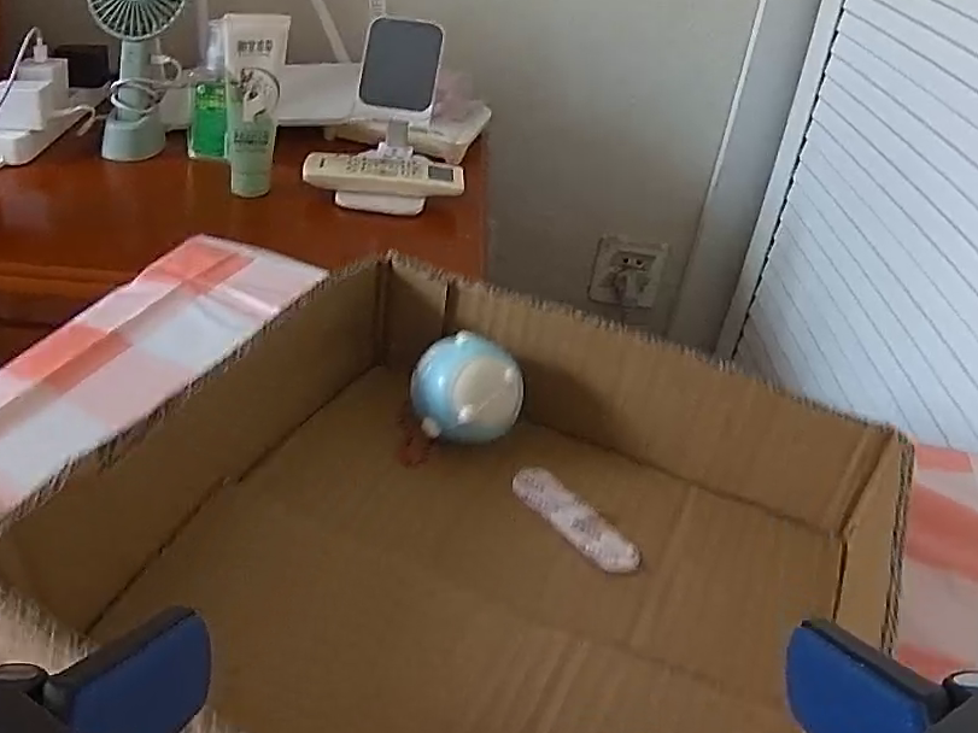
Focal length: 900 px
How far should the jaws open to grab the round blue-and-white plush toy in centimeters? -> 4.8 cm
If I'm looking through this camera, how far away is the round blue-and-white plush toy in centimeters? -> 36.5 cm
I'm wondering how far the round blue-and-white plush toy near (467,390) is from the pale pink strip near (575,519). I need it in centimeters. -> 6.9 cm
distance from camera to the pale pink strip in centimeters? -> 36.7 cm
